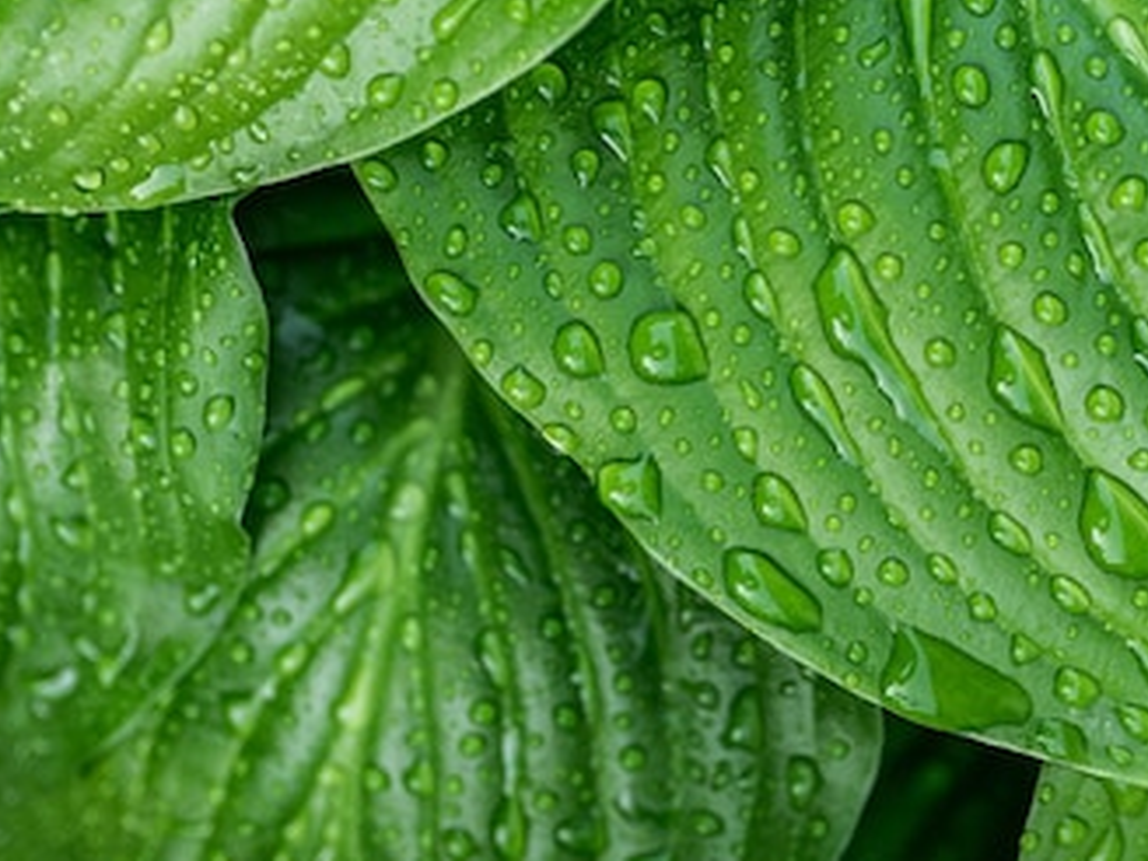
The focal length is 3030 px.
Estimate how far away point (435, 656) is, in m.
0.357
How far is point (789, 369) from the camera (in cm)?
31.4
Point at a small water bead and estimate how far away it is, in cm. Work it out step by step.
Position in the image: (950, 684)
Edge pixels: (883, 663), (1030, 715)
Apparent size = √((1030 − 883)² + (715 − 663)²) = 156 px
True size ≈ 1.6 cm
Distance from the camera = focal length × true size / apparent size = 3030 × 1.6 / 156 = 31.1 cm
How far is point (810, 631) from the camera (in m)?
0.312
